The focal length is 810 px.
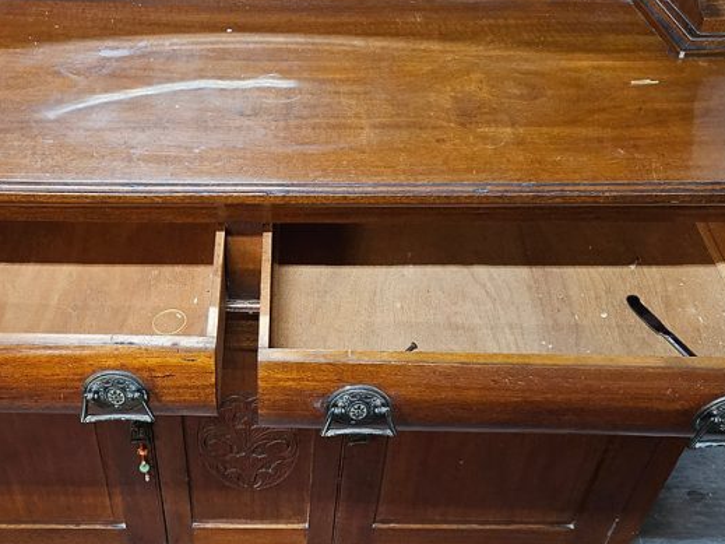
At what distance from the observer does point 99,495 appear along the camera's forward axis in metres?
1.21

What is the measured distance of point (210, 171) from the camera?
0.87 metres

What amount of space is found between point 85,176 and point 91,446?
1.52 ft

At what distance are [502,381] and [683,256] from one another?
467 mm

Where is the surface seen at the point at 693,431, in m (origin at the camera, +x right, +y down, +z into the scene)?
(0.35, 0.17, 0.91)

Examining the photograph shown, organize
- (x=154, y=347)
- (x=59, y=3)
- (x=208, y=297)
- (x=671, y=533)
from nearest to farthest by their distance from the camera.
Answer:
(x=154, y=347)
(x=208, y=297)
(x=59, y=3)
(x=671, y=533)

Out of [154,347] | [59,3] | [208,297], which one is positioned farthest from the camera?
[59,3]

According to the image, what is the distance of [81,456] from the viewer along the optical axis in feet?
3.74

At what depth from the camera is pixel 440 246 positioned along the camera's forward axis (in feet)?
3.84

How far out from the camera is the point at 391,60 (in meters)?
1.09

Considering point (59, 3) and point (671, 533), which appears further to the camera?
point (671, 533)

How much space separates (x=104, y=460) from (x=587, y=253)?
0.76 metres

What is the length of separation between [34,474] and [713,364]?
0.92 metres

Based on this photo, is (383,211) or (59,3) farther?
(59,3)

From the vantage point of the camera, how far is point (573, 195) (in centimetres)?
90

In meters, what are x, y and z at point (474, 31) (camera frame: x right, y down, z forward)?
(0.15, -0.33, 1.16)

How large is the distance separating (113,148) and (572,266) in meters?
0.64

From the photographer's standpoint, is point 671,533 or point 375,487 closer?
point 375,487

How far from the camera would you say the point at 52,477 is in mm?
1165

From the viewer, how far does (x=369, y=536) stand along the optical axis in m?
1.34

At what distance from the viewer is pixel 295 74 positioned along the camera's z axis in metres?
1.04

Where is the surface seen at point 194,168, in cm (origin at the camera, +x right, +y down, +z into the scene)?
(-18, -11, 87)

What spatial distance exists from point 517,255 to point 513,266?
3 centimetres
